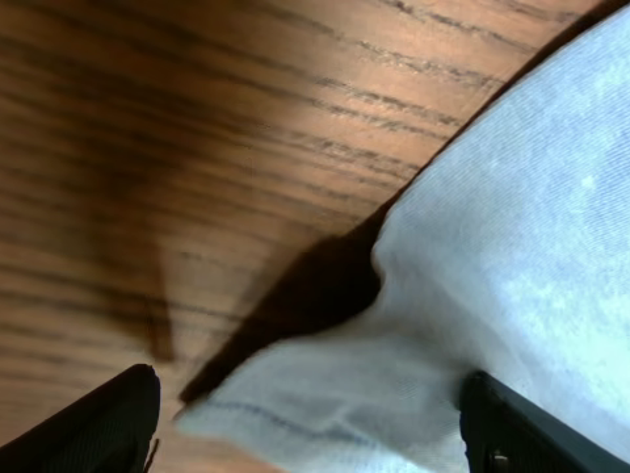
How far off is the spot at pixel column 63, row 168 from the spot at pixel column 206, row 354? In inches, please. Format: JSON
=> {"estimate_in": 2.1}
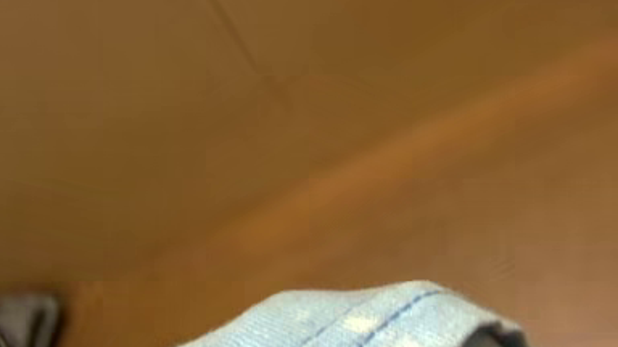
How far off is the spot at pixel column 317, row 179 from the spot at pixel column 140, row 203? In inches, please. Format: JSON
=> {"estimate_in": 10.4}
